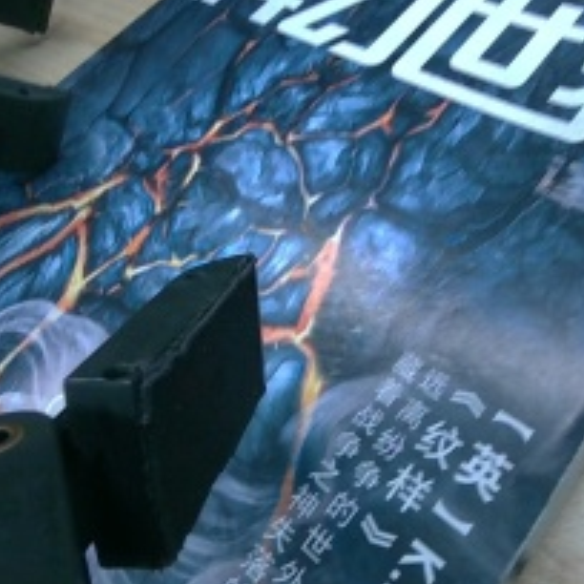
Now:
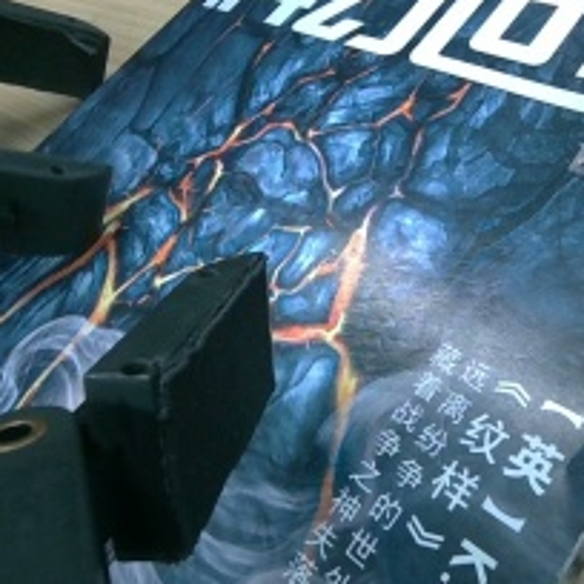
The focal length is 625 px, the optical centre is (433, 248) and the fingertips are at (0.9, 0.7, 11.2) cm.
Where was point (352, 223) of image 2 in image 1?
[326, 230]
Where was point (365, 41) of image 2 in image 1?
[348, 49]
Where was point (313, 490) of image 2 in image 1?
[274, 487]
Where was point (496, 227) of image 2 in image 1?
[463, 243]
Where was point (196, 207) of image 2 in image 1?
[170, 200]
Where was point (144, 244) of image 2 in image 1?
[116, 233]
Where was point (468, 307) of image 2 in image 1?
[431, 319]
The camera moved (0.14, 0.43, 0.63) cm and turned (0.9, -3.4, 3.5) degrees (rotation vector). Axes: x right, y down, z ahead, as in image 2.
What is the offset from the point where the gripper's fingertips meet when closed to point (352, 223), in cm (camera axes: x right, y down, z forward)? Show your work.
In image 1: (326, 230)
Lens distortion: small
Without the rotation = (326, 230) rotated by (-0.9, 3.4, -3.5) degrees = (363, 245)
Shift in y = 245 − 223 = 22 px
Pixels from centre = 245 − 248 = -3 px
Depth = (focal length × move down − pixels from centre × move ahead) ÷ shift = (625 × 0.43 − (-3) × 0.63) ÷ 22 = (268.75 − (-1.89)) ÷ 22 = 270.64 ÷ 22 = 12.3 cm
Right of the camera = (x − centre x) × depth ÷ focal length = (352 − 433) × 12.3 ÷ 625 = -1.6 cm
Down from the camera = (y − centre y) × depth ÷ focal length = (223 − 248) × 12.3 ÷ 625 = -0.5 cm
Offset = (right, down, depth) − fingertips = (-1.6, -0.5, 12.3) − (0.9, 0.7, 11.2) = (-2.5, -1.2, 1.1) cm
Would closing now pinch that exact spot? maybe
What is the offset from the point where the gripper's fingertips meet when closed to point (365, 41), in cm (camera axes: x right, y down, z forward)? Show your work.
In image 1: (348, 49)
Lens distortion: small
Without the rotation = (348, 49) rotated by (-0.9, 3.4, -3.5) degrees = (374, 65)
Shift in y = 65 − 41 = 24 px
Pixels from centre = 65 − 248 = -183 px
Depth = (focal length × move down − pixels from centre × move ahead) ÷ shift = (625 × 0.43 − (-183) × 0.63) ÷ 24 = (268.75 − (-115.29)) ÷ 24 = 384.04 ÷ 24 = 16.0 cm
Right of the camera = (x − centre x) × depth ÷ focal length = (365 − 433) × 16.0 ÷ 625 = -1.7 cm
Down from the camera = (y − centre y) × depth ÷ focal length = (41 − 248) × 16.0 ÷ 625 = -5.3 cm
Offset = (right, down, depth) − fingertips = (-1.7, -5.3, 16.0) − (0.9, 0.7, 11.2) = (-2.6, -6.0, 4.8) cm
Would closing now pinch that exact spot? no
